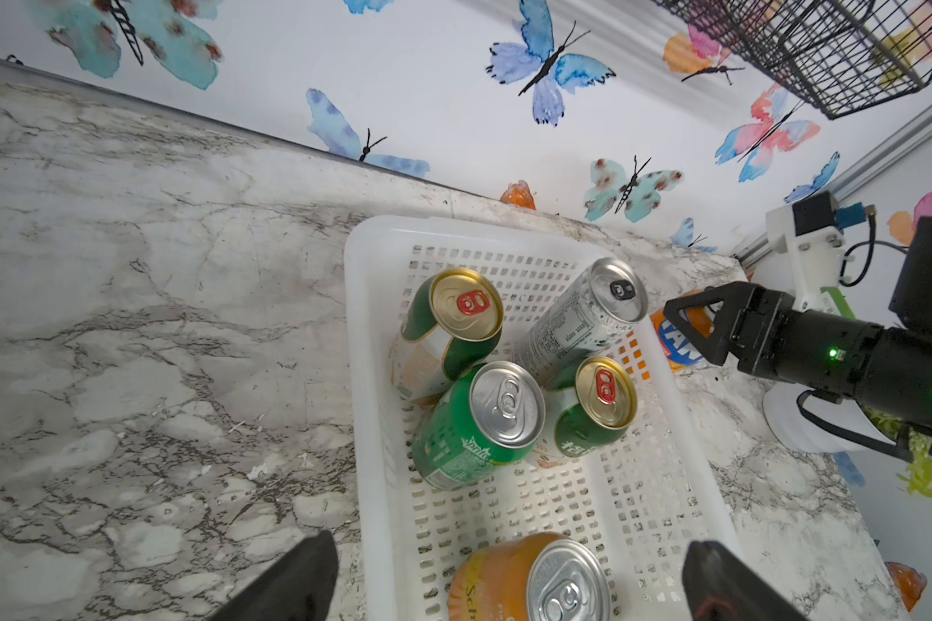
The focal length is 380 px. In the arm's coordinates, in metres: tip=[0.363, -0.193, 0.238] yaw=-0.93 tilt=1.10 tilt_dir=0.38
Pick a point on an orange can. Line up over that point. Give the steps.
Orange can: pixel (528, 597)
Going straight down, the gripper lands at: (402, 578)
Gap right in the picture ≈ 0.062 m
Gap up in the picture ≈ -0.007 m
Picture right, in the arm's axes = (cos(yaw), sin(yaw)) = (cos(-0.93), sin(-0.93)) = (0.598, -0.802)
Picture up, in the arm's axes = (-sin(yaw), cos(yaw)) = (0.802, 0.598)
Move = gap right × picture right + gap up × picture up = 0.062 × (0.598, -0.802) + (-0.007) × (0.802, 0.598) = (0.031, -0.054) m
Goal = tip + move = (0.363, -0.193) + (0.031, -0.054) = (0.394, -0.247) m
Distance to move = √(0.031² + (-0.054)²) = 0.062 m
Lined up already (within 0.02 m)? 0.062 ≥ 0.02, so no
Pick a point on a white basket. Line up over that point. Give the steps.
White basket: pixel (633, 501)
Going straight down, the gripper lands at: (402, 578)
Gap right in the picture ≈ 0.217 m
Gap up in the picture ≈ 0.064 m
Picture right, in the arm's axes = (cos(yaw), sin(yaw)) = (cos(-0.93), sin(-0.93)) = (0.598, -0.802)
Picture up, in the arm's axes = (-sin(yaw), cos(yaw)) = (0.802, 0.598)
Move = gap right × picture right + gap up × picture up = 0.217 × (0.598, -0.802) + 0.064 × (0.802, 0.598) = (0.181, -0.136) m
Goal = tip + move = (0.363, -0.193) + (0.181, -0.136) = (0.544, -0.329) m
Distance to move = √(0.181² + (-0.136)²) = 0.226 m
Lined up already (within 0.02 m)? 0.226 ≥ 0.02, so no
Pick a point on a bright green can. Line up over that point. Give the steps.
Bright green can: pixel (479, 433)
Going straight down, the gripper lands at: (402, 578)
Gap right in the picture ≈ 0.031 m
Gap up in the picture ≈ 0.069 m
Picture right, in the arm's axes = (cos(yaw), sin(yaw)) = (cos(-0.93), sin(-0.93)) = (0.598, -0.802)
Picture up, in the arm's axes = (-sin(yaw), cos(yaw)) = (0.802, 0.598)
Move = gap right × picture right + gap up × picture up = 0.031 × (0.598, -0.802) + 0.069 × (0.802, 0.598) = (0.074, 0.016) m
Goal = tip + move = (0.363, -0.193) + (0.074, 0.016) = (0.437, -0.177) m
Distance to move = √(0.074² + 0.016²) = 0.076 m
Lined up already (within 0.02 m)? 0.076 ≥ 0.02, so no
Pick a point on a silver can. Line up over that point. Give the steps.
Silver can: pixel (599, 309)
Going straight down, the gripper lands at: (402, 578)
Gap right in the picture ≈ 0.105 m
Gap up in the picture ≈ 0.155 m
Picture right, in the arm's axes = (cos(yaw), sin(yaw)) = (cos(-0.93), sin(-0.93)) = (0.598, -0.802)
Picture up, in the arm's axes = (-sin(yaw), cos(yaw)) = (0.802, 0.598)
Move = gap right × picture right + gap up × picture up = 0.105 × (0.598, -0.802) + 0.155 × (0.802, 0.598) = (0.187, 0.008) m
Goal = tip + move = (0.363, -0.193) + (0.187, 0.008) = (0.550, -0.185) m
Distance to move = √(0.187² + 0.008²) = 0.187 m
Lined up already (within 0.02 m)? 0.187 ≥ 0.02, so no
